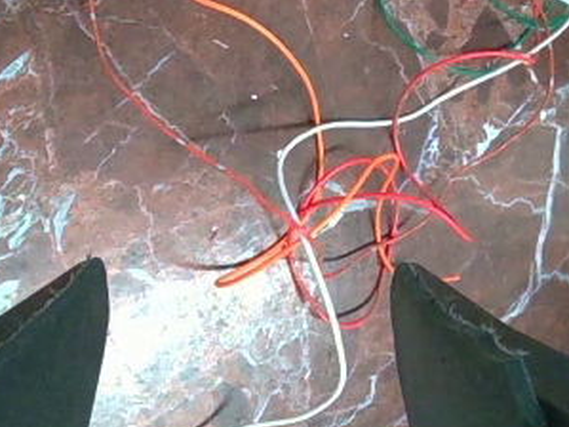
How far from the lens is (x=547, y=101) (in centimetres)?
36.9

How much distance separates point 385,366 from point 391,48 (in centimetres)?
13.8

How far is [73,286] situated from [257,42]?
0.539ft

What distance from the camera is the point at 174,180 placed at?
0.855 feet

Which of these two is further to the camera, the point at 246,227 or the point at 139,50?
the point at 246,227

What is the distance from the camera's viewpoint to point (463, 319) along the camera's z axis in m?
0.113

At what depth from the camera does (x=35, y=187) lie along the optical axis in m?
0.233

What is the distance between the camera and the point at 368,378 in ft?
1.081

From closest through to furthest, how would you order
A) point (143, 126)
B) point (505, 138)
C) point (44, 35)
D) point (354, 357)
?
1. point (44, 35)
2. point (143, 126)
3. point (354, 357)
4. point (505, 138)

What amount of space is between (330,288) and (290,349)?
30 mm

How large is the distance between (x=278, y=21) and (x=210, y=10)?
0.096 ft

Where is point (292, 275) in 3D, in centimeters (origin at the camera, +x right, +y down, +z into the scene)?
(0.3, 2.4, 29.7)

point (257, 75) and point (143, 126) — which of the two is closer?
point (143, 126)

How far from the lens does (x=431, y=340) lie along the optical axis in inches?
4.83

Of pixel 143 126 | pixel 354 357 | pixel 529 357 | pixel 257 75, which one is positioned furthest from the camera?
pixel 354 357

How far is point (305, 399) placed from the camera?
12.27 inches

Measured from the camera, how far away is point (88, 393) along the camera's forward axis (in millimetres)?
137

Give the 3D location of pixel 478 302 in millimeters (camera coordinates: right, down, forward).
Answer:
(93, 42, 364)

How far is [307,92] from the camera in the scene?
28.7 cm

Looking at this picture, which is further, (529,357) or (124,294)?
(124,294)

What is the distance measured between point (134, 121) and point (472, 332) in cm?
16.9

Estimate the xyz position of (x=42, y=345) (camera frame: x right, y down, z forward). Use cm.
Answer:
(-3.5, 1.9, 10.7)
